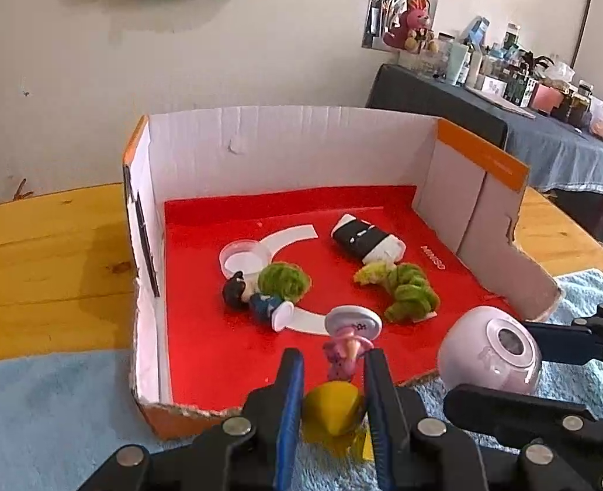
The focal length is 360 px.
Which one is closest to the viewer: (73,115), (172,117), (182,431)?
(182,431)

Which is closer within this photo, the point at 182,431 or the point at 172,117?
the point at 182,431

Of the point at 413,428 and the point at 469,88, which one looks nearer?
the point at 413,428

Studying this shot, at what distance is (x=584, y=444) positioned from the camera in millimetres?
56

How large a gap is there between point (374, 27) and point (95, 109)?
1.062 meters

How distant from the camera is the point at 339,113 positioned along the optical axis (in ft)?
1.040

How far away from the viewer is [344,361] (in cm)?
11.4

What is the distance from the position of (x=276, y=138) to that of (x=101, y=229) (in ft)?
0.656

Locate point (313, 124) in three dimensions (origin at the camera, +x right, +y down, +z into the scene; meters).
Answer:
(0.010, -0.110, 0.316)

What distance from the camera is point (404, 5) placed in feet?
3.756

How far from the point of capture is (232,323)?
0.242m

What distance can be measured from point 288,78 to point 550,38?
141.3cm

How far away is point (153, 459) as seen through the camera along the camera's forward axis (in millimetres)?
68

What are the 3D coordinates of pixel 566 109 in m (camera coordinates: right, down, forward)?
(1.137, -0.622, 1.172)

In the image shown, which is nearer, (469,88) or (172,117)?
(172,117)

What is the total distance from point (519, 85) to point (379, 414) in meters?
1.512

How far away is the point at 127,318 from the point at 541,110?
1.568 meters

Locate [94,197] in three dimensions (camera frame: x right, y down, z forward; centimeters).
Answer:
(-25.0, -6.1, 38.0)

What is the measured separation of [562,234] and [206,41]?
115.7cm

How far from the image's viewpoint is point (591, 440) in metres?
0.055

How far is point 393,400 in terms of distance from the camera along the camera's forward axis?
0.083 meters

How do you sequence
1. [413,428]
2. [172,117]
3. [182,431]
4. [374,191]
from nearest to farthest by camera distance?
[413,428], [182,431], [172,117], [374,191]

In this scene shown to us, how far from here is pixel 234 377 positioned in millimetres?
204
